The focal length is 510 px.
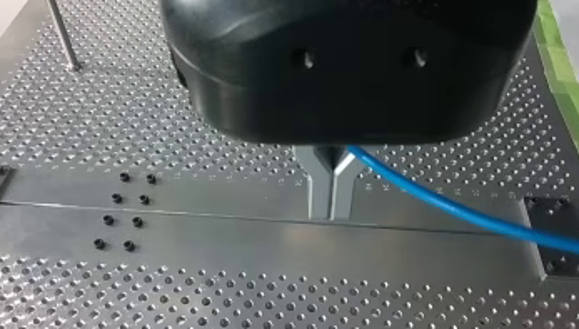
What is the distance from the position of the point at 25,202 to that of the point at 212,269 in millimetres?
224

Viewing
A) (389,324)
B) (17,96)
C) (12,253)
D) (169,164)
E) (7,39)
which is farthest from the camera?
(7,39)

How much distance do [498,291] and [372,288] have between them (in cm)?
12.1

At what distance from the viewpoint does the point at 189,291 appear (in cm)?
48.3

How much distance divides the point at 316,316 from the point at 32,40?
23.05 inches

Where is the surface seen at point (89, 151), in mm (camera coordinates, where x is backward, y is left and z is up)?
(-605, 237, 16)

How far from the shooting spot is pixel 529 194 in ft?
1.870

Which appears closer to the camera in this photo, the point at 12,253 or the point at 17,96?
the point at 12,253

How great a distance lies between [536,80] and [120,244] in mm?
583

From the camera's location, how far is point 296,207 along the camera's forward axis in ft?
1.814

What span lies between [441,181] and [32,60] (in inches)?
22.59

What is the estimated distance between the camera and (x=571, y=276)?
49.6 cm

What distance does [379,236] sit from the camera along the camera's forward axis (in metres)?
0.529

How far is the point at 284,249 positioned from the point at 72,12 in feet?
1.786

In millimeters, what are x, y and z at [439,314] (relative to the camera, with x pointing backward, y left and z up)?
(-472, -141, -141)

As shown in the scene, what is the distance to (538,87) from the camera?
27.50 inches

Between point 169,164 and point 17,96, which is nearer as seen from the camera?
point 169,164

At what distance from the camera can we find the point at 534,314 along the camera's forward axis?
47.4cm

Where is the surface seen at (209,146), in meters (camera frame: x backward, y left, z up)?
(-0.614, 0.097, 0.022)

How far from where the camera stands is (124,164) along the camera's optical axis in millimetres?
592

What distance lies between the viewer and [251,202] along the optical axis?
21.91 inches

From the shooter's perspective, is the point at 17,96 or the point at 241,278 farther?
the point at 17,96

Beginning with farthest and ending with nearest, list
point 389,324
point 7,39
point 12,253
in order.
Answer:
point 7,39 → point 12,253 → point 389,324
